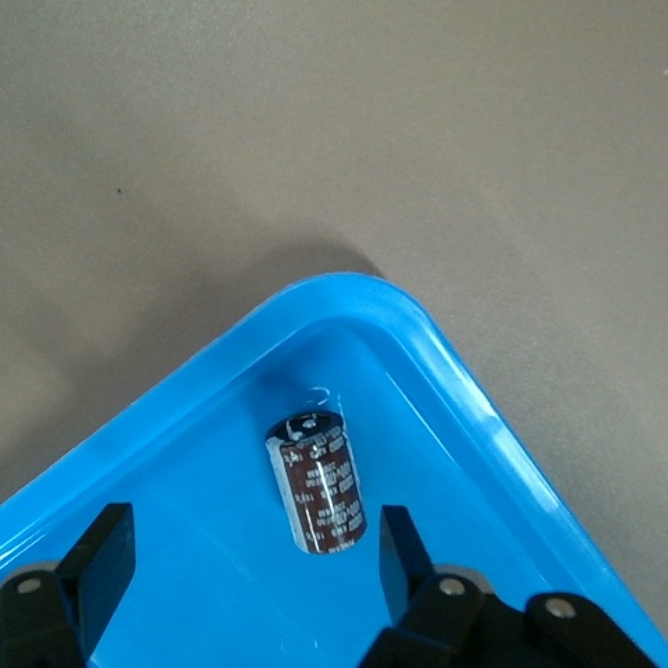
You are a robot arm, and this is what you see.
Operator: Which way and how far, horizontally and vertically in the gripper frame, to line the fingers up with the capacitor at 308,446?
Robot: right by 1.7 centimeters and up by 2.3 centimeters
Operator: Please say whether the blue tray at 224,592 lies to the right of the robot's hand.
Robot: no
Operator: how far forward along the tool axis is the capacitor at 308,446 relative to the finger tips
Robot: 2.7 centimeters
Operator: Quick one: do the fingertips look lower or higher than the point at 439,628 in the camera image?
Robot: higher
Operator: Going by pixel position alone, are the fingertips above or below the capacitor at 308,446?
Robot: below
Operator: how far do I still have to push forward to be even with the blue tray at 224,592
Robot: 7.1 centimeters
